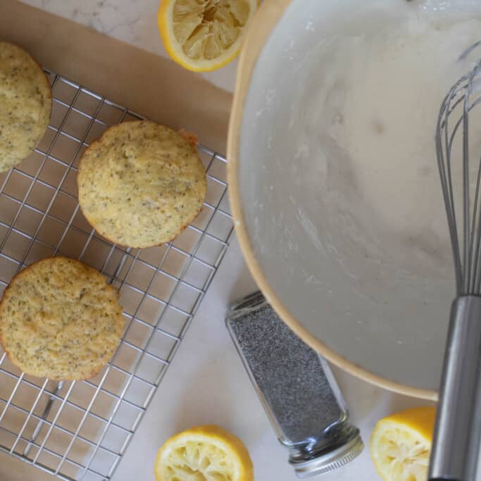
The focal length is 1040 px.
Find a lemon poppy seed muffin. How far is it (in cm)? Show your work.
Pixel: (141, 184)
Edge pixels: (78, 196), (205, 172)
Span in the image = √((205 − 78)² + (196 − 172)²) = 129 px
Actual span ≈ 7.0 cm
Depth = focal length × actual span ÷ span in the image = 1040 × 7.0 ÷ 129 = 56.4 cm
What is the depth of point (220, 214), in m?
0.605
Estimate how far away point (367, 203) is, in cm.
53.8
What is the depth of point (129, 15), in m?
0.598
